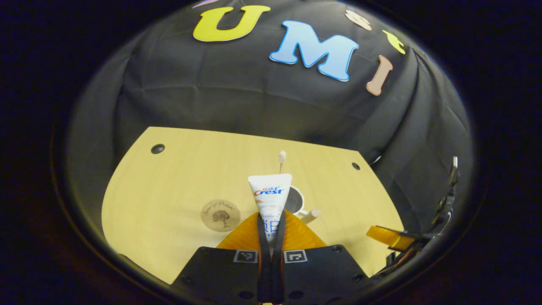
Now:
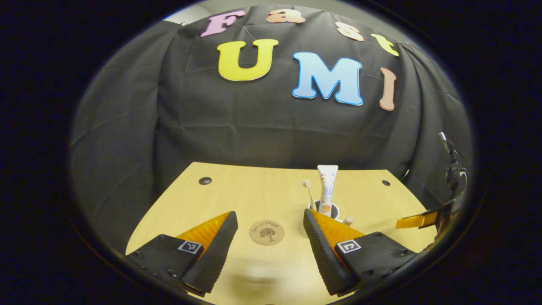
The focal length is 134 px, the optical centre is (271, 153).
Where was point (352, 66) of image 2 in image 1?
[347, 44]
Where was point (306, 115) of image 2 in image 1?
[280, 79]
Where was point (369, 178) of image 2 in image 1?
[338, 158]
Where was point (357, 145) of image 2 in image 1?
[331, 120]
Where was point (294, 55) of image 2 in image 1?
[284, 22]
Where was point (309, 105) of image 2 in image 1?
[286, 71]
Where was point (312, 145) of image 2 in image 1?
[281, 114]
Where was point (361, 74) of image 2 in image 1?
[355, 54]
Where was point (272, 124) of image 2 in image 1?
[239, 86]
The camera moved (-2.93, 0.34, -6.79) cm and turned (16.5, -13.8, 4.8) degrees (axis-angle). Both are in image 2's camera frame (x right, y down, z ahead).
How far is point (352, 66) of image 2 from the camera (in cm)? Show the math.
Match in image 1: (347, 44)
Lens distortion: too large to triangulate
Depth ≈ 50.9 cm
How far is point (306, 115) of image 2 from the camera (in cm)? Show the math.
Match in image 1: (280, 79)
Lens distortion: too large to triangulate
Depth ≈ 63.7 cm
